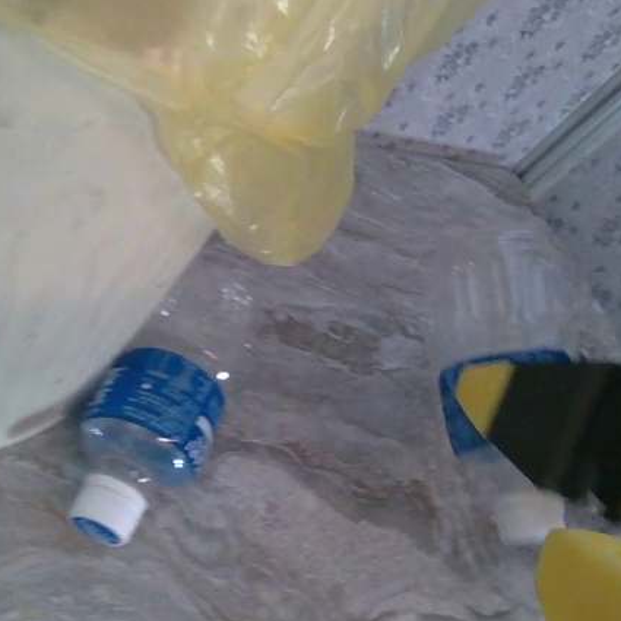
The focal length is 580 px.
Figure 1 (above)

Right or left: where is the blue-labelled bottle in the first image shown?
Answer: left
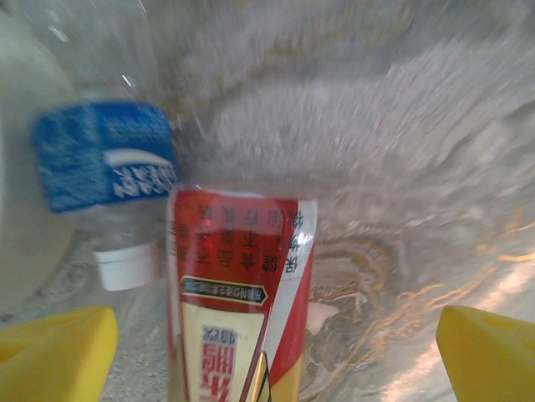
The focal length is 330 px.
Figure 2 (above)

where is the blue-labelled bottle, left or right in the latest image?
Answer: left
